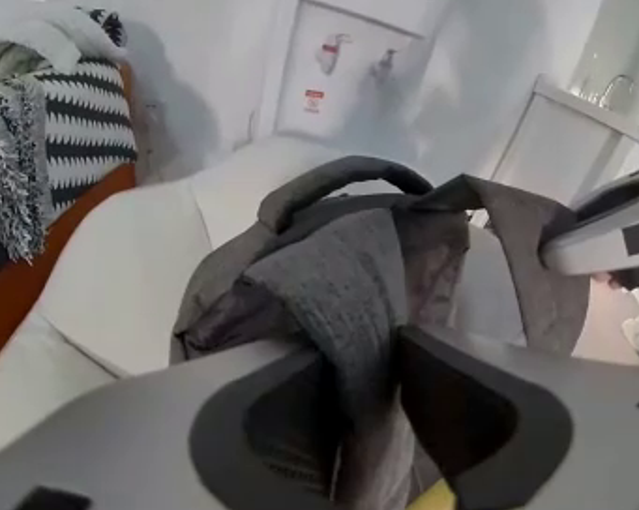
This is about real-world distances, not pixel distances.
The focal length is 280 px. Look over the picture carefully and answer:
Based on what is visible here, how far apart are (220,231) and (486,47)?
97.0cm

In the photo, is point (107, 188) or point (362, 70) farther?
point (107, 188)

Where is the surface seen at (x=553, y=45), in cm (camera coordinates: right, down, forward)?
(91.7, -77.6, 67.6)

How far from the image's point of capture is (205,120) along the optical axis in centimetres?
70.1

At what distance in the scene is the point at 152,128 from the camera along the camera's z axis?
68.2cm

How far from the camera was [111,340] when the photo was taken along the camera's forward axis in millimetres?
298

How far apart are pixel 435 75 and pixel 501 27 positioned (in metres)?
0.310

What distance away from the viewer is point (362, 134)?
0.531 meters

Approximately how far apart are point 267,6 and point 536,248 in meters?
0.742

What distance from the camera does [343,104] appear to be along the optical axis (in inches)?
18.87

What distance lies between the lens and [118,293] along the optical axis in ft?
1.011

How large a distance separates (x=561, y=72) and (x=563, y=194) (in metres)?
0.556

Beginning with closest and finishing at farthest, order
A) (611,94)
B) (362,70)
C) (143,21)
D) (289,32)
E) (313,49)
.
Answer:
(289,32) → (313,49) → (362,70) → (143,21) → (611,94)

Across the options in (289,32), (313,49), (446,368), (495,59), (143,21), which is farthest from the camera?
(495,59)

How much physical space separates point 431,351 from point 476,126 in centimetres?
109.4

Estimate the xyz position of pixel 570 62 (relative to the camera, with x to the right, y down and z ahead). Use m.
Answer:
(1.079, -0.773, 0.740)

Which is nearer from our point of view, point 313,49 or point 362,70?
point 313,49

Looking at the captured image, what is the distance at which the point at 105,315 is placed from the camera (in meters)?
0.298

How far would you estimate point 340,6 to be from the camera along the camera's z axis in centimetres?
32.9

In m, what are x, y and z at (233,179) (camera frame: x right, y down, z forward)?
(-0.126, -0.106, 0.393)

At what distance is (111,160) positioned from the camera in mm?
473

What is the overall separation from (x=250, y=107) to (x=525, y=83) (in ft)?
3.398

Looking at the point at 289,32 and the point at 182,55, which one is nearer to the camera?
the point at 289,32
